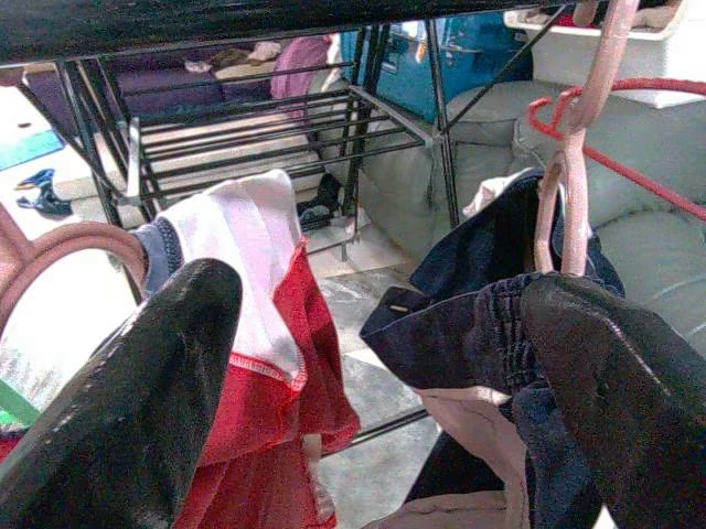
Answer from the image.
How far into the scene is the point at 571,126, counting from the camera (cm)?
15.7 cm
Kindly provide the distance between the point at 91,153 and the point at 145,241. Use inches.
19.2 in
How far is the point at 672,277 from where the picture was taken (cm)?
64.8 cm
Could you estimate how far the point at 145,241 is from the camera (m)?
0.182 m
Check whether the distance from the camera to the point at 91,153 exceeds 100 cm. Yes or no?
no
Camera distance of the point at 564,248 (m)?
0.163 m
